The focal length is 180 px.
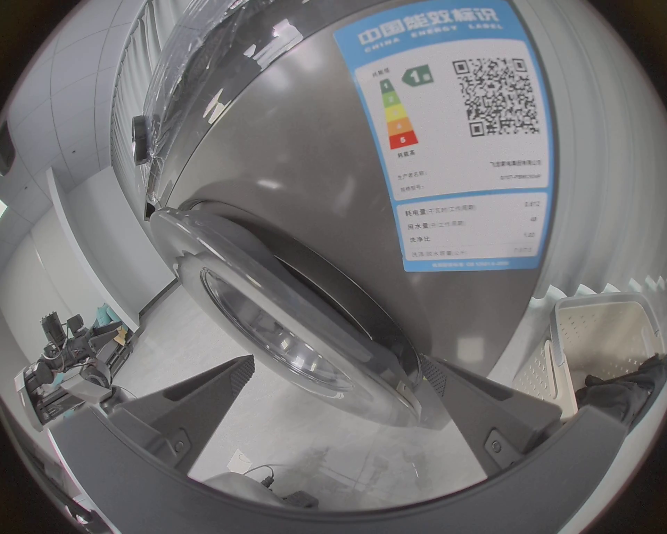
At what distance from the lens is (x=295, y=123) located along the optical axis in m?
0.066

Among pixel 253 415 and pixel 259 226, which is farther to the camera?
pixel 253 415

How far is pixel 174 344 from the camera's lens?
3.969 ft

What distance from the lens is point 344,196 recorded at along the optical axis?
0.081m

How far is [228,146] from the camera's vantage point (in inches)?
3.45

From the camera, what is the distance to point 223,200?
0.125 m

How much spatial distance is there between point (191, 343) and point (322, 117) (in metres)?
1.695

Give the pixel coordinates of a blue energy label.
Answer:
[459,132]

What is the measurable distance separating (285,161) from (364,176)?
1.61 inches

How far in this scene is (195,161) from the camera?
0.350 ft

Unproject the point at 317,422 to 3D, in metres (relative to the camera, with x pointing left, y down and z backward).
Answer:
(0.058, 0.542, -0.509)

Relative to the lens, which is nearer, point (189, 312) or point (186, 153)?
point (186, 153)

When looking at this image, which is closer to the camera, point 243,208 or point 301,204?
point 301,204

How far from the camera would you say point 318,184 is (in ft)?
0.271

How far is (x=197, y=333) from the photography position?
4.015 ft

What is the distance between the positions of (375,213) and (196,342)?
63.84 inches

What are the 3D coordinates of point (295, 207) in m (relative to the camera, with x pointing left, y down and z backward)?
(0.022, -0.034, -0.098)
